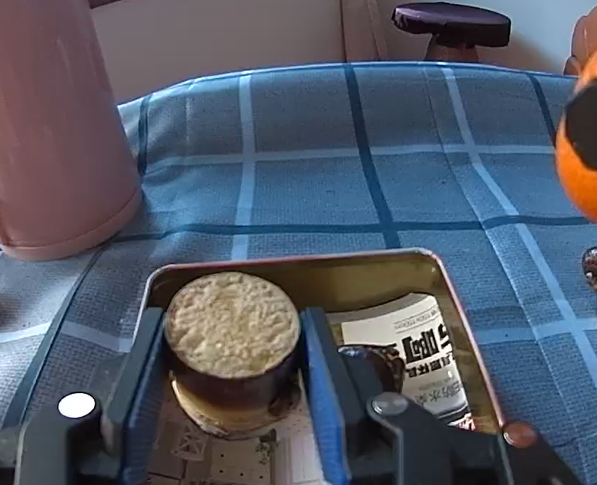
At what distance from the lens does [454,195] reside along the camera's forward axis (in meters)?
0.344

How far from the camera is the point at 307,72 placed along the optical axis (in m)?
0.415

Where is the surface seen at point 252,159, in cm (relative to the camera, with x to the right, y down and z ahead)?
(-4.0, -7.4, 39.0)

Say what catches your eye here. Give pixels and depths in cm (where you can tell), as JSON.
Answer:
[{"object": "pink kettle", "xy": [9, 106], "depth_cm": 23.2}, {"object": "open metal tin", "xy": [458, 294]}, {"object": "counter", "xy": [318, 163], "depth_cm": 38.4}]

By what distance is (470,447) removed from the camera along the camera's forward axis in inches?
2.97

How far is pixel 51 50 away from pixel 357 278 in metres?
0.240

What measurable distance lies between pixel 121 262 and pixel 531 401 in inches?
10.28

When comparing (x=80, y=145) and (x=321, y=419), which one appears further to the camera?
(x=80, y=145)

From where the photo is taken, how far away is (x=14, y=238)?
283 millimetres

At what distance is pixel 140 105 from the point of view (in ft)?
1.356

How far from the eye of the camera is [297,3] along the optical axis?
1.818m

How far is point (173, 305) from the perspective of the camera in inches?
4.37

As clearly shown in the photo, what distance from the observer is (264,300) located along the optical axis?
116 millimetres

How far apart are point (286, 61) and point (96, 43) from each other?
172.7 centimetres

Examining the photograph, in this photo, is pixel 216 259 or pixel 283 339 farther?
pixel 216 259

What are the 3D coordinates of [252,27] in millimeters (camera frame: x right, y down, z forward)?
(-164, -839, 1584)

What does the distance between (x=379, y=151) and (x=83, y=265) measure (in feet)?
0.873

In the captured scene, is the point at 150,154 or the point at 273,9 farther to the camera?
the point at 273,9
